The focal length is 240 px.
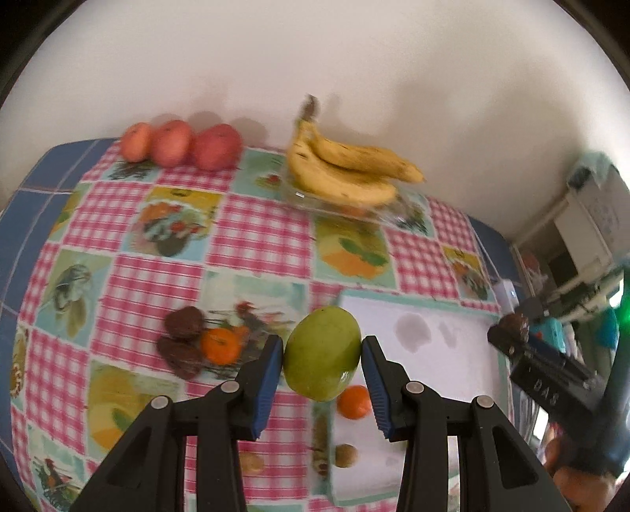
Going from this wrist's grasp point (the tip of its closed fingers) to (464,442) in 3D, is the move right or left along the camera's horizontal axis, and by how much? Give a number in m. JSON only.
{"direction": "right", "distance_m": 0.048}

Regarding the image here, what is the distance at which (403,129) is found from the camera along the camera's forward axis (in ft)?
1.148

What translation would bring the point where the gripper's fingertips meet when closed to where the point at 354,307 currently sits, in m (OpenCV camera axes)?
(0.042, 0.000, 0.149)

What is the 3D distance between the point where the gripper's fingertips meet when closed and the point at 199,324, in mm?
131

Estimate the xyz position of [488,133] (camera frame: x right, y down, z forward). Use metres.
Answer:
(0.331, -0.280, 0.323)

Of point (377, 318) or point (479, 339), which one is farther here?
point (479, 339)

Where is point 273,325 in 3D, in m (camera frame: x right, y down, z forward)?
(-0.048, 0.051, 0.249)

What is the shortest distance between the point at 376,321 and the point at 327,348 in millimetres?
187

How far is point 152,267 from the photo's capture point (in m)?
0.229

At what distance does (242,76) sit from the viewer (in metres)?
0.270

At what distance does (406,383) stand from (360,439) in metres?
0.192

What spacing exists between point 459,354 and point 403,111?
0.398m

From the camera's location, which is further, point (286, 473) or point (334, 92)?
point (334, 92)

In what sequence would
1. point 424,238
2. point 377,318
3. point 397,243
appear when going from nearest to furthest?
1. point 377,318
2. point 397,243
3. point 424,238

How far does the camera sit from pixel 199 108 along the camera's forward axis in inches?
11.99

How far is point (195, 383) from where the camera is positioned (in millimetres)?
196

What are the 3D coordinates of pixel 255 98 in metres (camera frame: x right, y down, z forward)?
(-0.104, -0.291, 0.306)

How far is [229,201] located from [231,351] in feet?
0.668

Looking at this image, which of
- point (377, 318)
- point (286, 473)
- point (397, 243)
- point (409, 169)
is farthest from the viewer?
point (397, 243)

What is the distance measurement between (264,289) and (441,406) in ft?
0.737

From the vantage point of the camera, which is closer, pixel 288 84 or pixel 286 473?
pixel 286 473

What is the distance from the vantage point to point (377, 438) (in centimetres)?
21.6

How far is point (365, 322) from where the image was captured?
275 mm

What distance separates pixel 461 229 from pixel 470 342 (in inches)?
10.24

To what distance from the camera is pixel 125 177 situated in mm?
267

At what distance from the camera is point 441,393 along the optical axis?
0.855 ft

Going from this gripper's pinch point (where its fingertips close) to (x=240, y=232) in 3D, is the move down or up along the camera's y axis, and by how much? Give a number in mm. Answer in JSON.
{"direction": "up", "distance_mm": 90}
